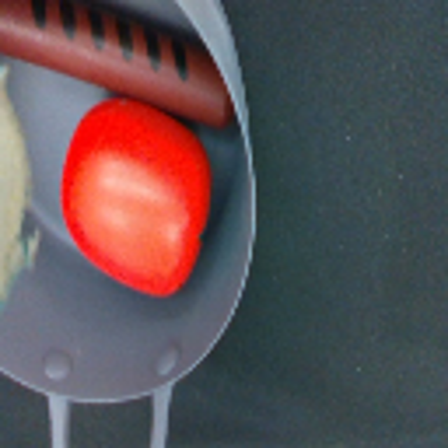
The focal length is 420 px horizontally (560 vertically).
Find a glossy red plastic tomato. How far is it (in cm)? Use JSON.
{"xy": [138, 194], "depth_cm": 16.1}
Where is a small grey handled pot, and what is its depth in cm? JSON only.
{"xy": [208, 334], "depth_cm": 16.8}
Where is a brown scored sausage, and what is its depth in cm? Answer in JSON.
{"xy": [131, 61], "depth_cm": 16.9}
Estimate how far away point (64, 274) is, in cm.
19.7
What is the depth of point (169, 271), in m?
0.17
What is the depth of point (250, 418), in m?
0.26
